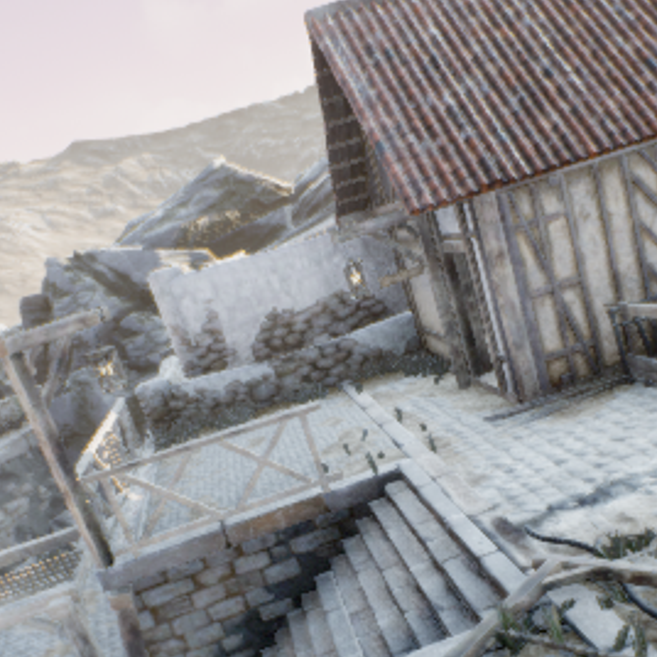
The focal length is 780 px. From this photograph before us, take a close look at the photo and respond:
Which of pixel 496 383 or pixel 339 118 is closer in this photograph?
pixel 496 383

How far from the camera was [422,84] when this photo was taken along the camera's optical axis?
456 inches

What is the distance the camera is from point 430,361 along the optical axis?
14612mm

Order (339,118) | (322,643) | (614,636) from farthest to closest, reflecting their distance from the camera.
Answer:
1. (339,118)
2. (322,643)
3. (614,636)

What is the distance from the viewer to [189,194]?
32.7 m

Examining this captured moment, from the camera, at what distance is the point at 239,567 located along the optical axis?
989 cm

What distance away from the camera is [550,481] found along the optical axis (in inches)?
314

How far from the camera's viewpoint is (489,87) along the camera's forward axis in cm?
1147

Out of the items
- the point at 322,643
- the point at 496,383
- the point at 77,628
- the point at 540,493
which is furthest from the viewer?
the point at 496,383

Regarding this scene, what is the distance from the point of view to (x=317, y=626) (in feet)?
29.6

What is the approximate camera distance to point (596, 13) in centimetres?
1210

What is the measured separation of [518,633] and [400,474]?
191 inches

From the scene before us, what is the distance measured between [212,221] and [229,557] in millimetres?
23411

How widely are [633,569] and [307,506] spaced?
513cm

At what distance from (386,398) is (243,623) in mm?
5279

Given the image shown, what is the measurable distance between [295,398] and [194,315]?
286cm

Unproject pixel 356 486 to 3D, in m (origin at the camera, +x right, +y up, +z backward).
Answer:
(0.38, -2.08, -9.91)

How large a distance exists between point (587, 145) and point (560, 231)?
1.08 meters

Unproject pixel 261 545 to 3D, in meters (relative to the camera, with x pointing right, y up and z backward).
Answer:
(-0.86, -2.85, -9.91)

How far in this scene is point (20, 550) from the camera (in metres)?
12.5

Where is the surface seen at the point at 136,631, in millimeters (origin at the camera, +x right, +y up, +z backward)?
(-2481, -3932, -9750)

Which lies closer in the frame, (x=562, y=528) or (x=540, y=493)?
(x=562, y=528)

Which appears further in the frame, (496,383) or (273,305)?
(273,305)
